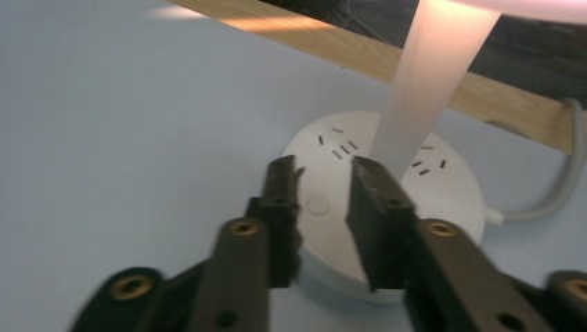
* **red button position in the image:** Can't see any red button.
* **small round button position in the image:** <317, 204>
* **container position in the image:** Not in this picture.
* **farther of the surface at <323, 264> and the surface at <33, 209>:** The surface at <33, 209>.
